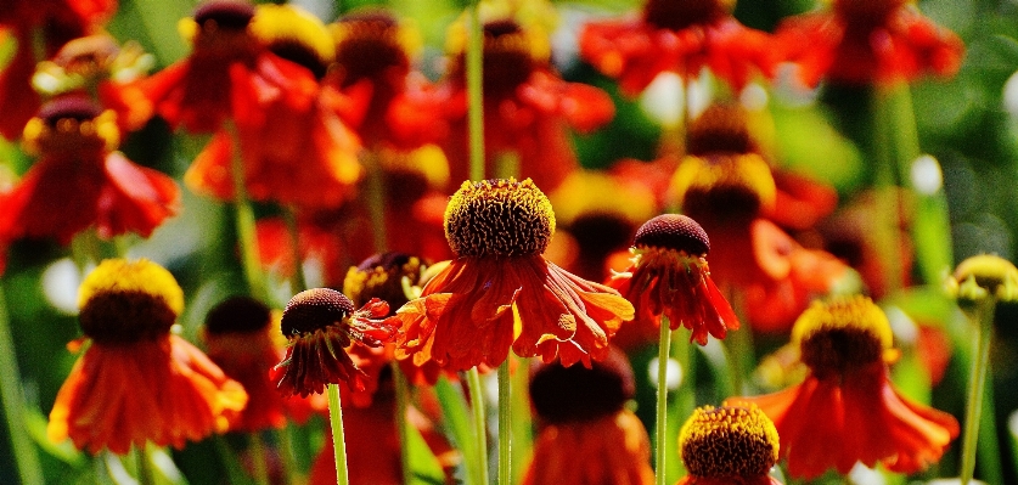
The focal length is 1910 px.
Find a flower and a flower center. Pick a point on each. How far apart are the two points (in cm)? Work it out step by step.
Flower: pixel (506, 288), depth ≈ 29.7 cm
Flower center: pixel (499, 219), depth ≈ 30.4 cm
Offset across the image ≈ 1.1 cm
Depth offset = 30.4 - 29.7 = 0.7 cm
Distance = sqrt(offset across the image^2 + depth offset^2) = sqrt(1.1^2 + 0.7^2) = 1.3 cm
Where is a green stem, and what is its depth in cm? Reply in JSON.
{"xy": [245, 219], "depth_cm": 41.1}
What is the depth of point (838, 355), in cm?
35.2
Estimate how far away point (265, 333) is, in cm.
38.4
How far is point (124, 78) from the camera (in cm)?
44.4
